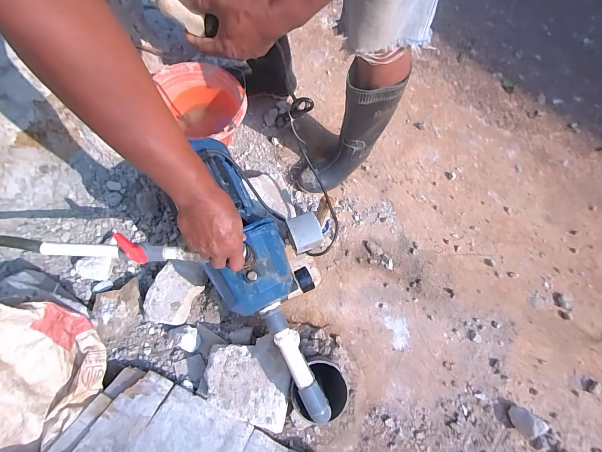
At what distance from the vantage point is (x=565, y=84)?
113.1 centimetres

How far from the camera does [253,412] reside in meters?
0.655

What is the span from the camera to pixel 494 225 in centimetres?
97.6

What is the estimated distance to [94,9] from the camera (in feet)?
0.810

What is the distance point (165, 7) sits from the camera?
38.7cm

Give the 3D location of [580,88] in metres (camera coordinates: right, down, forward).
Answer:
(1.056, -0.518, 1.136)

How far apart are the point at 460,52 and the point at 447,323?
964mm

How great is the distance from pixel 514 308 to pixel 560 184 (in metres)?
0.463

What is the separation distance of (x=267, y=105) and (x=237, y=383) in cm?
82.9

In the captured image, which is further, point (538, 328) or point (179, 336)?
point (538, 328)

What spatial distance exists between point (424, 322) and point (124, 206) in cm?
93.7

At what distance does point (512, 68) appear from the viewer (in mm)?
1115

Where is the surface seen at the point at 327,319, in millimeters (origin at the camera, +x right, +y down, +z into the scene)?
(76, 266, 851)

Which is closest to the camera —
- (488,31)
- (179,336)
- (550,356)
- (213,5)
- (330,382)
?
(213,5)

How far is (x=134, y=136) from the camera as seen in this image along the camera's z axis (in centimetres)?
29.2

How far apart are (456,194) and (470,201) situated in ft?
0.167

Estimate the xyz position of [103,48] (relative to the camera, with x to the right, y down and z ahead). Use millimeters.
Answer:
(-164, -148, 250)

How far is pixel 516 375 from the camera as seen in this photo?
0.854 metres

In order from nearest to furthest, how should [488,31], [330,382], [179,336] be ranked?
[330,382], [179,336], [488,31]

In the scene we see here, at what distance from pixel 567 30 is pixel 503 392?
4.461ft

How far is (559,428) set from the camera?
815mm

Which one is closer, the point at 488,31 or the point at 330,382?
the point at 330,382

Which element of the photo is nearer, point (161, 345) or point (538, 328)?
point (161, 345)
